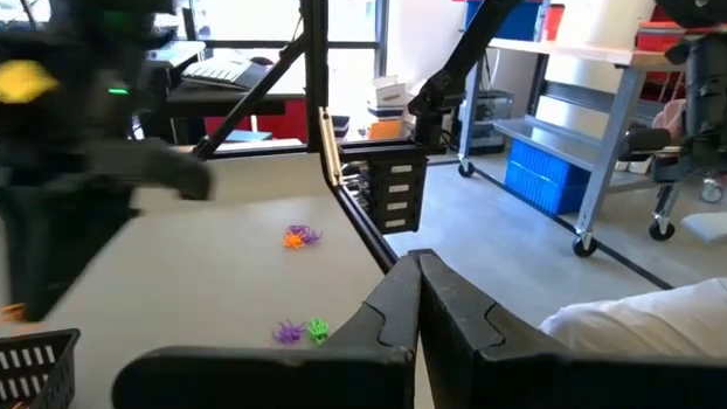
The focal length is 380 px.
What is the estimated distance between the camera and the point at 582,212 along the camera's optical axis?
1861 millimetres

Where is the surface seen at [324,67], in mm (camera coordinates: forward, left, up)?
(652, 67, 236)

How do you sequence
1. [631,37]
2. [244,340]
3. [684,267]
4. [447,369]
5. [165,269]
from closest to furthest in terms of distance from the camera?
1. [447,369]
2. [244,340]
3. [165,269]
4. [631,37]
5. [684,267]

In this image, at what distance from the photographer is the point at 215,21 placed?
296.5cm

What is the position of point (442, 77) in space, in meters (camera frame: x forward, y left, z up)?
(0.734, -0.153, 0.246)

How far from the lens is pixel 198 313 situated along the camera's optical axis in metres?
0.364

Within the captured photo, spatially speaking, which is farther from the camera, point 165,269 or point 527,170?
point 527,170

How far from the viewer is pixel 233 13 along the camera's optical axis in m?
2.951

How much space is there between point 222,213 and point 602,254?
6.623ft

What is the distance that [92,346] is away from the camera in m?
0.324

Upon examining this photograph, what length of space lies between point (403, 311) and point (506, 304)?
1646mm

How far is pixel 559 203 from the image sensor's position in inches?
89.24

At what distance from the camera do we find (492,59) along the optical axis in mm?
3199

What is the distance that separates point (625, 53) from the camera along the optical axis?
148.3 cm

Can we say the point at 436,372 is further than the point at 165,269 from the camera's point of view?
No

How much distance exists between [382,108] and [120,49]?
3.166 meters

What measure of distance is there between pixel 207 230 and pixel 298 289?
0.178 m

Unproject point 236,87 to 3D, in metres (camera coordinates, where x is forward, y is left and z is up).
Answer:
(1.025, 0.342, 0.317)

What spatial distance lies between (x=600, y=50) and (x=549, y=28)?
438 mm

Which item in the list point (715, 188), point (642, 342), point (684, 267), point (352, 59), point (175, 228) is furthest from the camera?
point (352, 59)

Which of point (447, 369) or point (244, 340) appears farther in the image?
point (244, 340)

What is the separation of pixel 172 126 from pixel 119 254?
663mm

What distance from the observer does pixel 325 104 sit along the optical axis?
0.683m
